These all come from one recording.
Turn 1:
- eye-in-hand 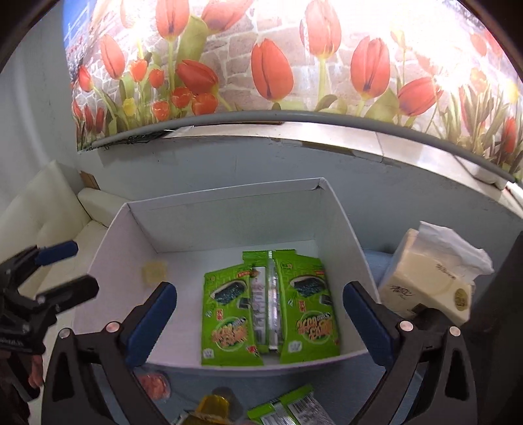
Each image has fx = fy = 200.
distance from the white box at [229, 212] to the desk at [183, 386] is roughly 0.24 meters
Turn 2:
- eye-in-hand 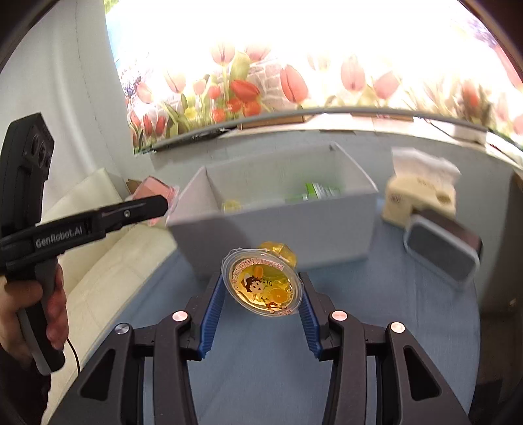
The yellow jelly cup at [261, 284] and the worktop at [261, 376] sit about 0.16 meters from each other.
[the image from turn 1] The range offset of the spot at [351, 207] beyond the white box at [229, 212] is 0.08 meters.
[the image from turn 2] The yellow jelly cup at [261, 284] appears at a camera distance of 0.10 meters.
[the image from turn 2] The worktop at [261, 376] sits 0.18 meters from the camera.
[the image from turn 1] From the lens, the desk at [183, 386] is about 0.18 meters away.
